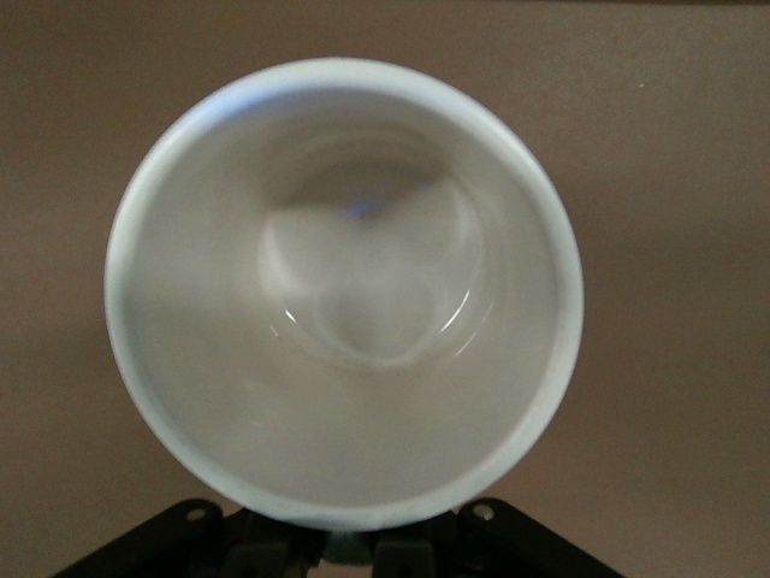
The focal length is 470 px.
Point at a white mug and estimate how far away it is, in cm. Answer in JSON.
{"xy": [343, 283], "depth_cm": 18.4}
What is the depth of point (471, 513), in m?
0.11
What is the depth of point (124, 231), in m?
0.10
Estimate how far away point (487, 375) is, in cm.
14.4
